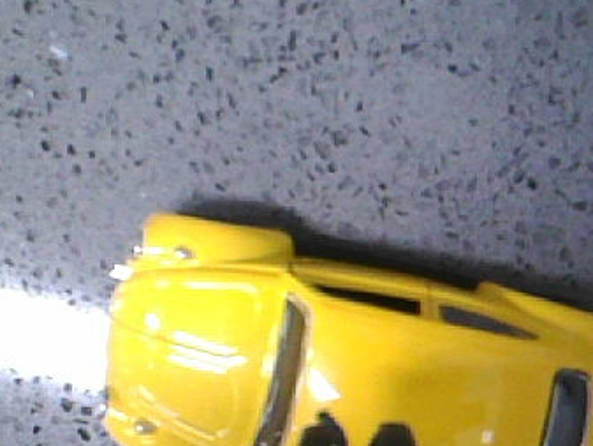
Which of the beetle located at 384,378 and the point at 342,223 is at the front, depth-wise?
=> the beetle located at 384,378
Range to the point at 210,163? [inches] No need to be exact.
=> ~7 inches
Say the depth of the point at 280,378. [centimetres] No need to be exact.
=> ~15 centimetres
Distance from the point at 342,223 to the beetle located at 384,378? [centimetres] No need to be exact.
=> ~5 centimetres
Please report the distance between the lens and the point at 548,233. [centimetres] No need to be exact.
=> ~18 centimetres
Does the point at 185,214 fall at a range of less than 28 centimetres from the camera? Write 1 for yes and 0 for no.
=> 1
